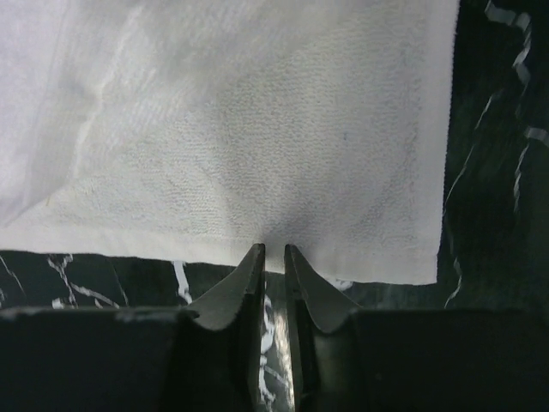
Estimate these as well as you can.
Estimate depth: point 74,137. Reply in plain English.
That's 15.5 cm.

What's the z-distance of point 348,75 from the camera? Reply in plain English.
It's roughly 11.6 cm from the lens.

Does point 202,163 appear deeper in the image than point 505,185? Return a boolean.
true

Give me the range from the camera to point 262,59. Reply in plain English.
I'd say 12.1 cm.

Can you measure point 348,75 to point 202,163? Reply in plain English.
About 6.8 cm.

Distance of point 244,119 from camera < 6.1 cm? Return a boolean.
false

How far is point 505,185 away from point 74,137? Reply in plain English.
About 18.1 cm.

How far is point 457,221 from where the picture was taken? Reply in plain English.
12.8 cm from the camera.

